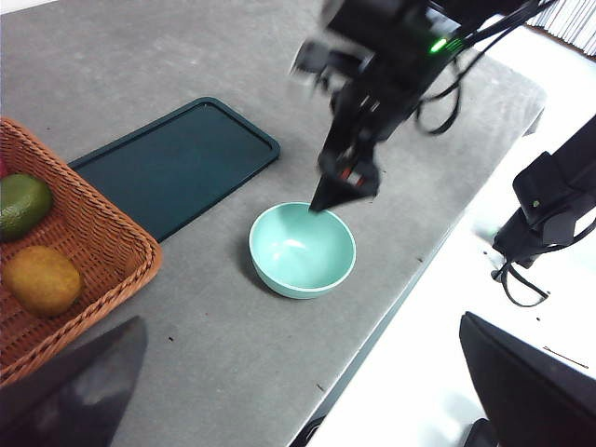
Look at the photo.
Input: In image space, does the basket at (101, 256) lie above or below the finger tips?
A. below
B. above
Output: B. above
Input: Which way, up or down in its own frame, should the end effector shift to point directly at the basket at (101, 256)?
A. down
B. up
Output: A. down
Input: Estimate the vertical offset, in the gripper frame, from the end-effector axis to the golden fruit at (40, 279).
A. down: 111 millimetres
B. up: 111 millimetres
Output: A. down: 111 millimetres
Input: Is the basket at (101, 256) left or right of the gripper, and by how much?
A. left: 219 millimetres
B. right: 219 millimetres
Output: A. left: 219 millimetres
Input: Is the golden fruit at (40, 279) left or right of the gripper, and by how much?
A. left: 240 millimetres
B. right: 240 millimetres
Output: A. left: 240 millimetres
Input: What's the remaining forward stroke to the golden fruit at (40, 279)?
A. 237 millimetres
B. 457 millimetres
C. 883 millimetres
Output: A. 237 millimetres
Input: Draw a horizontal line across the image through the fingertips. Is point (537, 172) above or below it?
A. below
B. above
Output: B. above
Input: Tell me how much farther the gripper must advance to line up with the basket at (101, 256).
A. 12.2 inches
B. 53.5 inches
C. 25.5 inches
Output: A. 12.2 inches
